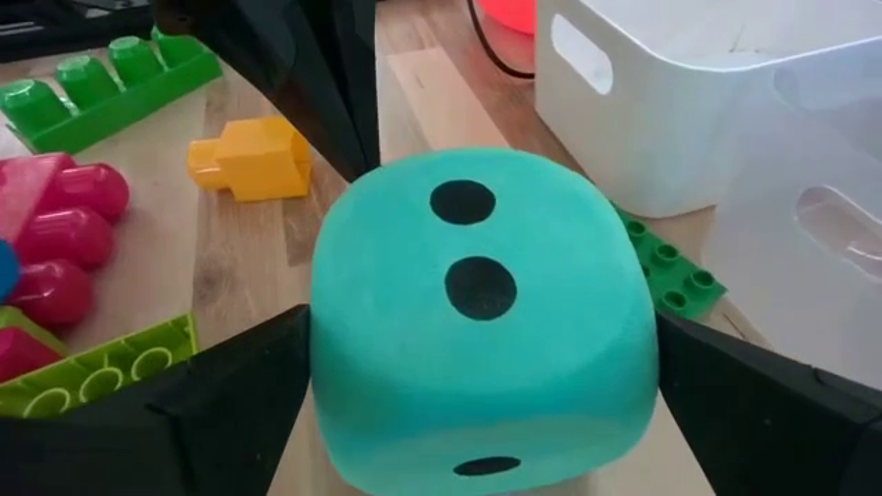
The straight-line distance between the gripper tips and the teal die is 15 mm.
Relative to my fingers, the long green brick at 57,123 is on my left.
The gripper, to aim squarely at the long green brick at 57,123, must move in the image up.
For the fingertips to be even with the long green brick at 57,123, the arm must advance 176 mm.
